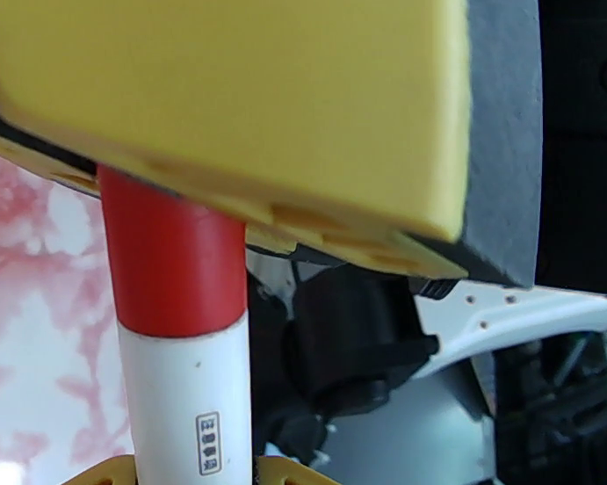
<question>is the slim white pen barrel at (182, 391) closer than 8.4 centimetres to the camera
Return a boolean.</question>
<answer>true</answer>
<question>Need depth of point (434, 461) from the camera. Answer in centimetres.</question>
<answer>65 centimetres</answer>
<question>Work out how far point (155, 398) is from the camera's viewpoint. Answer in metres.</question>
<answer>0.06 metres</answer>
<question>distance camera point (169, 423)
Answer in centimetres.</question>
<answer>7 centimetres</answer>
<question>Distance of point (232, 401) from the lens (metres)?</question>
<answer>0.07 metres</answer>
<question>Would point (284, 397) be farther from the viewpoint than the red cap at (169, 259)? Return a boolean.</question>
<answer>true</answer>
